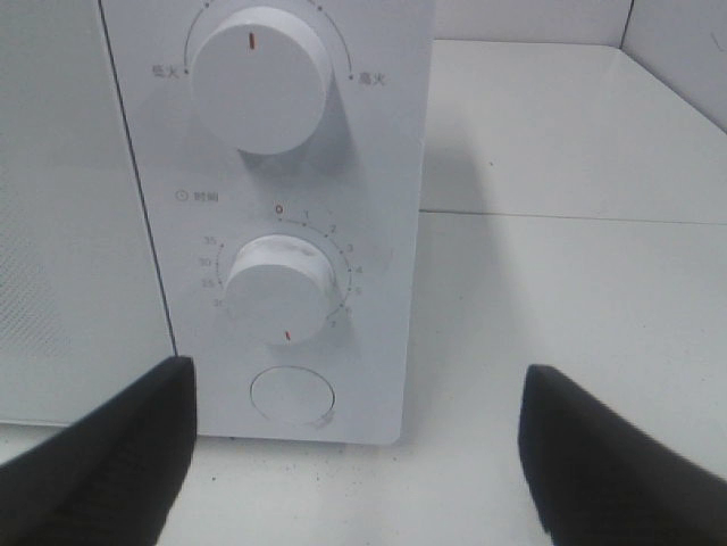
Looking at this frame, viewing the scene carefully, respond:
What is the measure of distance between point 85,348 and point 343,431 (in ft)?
0.36

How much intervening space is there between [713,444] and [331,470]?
0.19 metres

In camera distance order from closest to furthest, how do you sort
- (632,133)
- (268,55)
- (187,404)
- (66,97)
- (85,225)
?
(187,404) < (268,55) < (66,97) < (85,225) < (632,133)

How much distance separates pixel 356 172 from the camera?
0.18 meters

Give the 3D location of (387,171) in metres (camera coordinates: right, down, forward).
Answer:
(0.008, -0.026, 0.179)

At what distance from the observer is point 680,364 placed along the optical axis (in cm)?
32.4

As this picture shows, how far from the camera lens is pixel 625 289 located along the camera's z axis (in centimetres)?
38.0

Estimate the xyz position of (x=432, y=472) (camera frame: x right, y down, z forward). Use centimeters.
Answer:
(3.1, 10.0, 26.1)

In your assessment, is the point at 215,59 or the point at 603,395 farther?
the point at 603,395

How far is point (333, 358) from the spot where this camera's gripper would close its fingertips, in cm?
10.4

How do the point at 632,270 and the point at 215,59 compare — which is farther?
the point at 632,270

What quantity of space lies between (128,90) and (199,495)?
0.567 feet

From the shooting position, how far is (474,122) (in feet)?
2.01

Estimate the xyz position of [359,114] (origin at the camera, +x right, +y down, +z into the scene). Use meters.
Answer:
(-0.001, -0.041, 0.170)

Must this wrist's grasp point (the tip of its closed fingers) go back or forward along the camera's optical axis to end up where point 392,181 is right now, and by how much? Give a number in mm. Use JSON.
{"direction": "forward", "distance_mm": 61}

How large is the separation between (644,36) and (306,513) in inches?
31.61

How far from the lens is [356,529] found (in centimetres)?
23.8

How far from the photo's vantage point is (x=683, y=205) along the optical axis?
0.48 metres

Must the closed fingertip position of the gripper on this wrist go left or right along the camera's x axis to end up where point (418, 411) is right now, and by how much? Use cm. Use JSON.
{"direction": "right", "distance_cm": 2.8}

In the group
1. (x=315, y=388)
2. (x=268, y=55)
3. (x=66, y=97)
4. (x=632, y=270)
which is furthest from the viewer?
(x=632, y=270)

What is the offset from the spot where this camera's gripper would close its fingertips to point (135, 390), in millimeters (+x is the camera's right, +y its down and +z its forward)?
(-39, -8, -23)

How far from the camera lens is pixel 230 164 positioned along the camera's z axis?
0.18 m

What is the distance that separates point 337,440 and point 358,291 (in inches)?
3.24

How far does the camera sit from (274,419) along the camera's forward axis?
0.24m

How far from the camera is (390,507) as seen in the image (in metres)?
0.25

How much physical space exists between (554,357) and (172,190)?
234 mm

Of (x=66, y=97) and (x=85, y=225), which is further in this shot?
(x=85, y=225)
